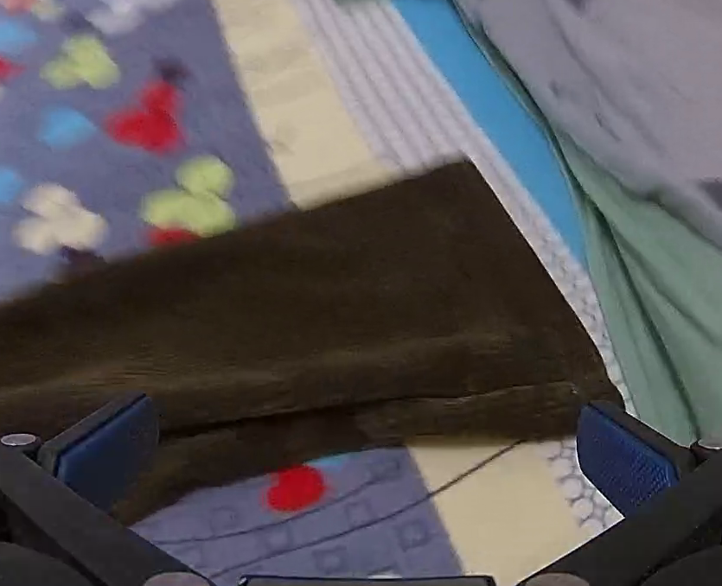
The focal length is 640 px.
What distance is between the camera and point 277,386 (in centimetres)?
36.2

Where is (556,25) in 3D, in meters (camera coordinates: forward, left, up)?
(0.491, -0.163, 0.221)

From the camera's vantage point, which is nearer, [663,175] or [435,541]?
[435,541]

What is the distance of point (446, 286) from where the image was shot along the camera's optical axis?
1.343ft

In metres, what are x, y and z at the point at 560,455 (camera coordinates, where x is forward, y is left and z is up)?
(0.367, -0.119, -0.099)

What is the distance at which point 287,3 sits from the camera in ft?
1.911

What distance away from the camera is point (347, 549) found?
0.339m

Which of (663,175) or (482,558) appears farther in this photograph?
(663,175)

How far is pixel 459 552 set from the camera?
0.338 meters

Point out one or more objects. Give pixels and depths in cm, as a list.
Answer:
- pants (245, 320): 38.4 cm

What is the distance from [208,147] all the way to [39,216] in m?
0.144

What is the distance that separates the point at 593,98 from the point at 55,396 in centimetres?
42.4

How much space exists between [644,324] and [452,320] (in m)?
0.139

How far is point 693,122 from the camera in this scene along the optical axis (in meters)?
0.390

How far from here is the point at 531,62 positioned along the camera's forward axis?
0.504m

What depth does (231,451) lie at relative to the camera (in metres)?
0.360

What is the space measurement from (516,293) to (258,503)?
0.676ft
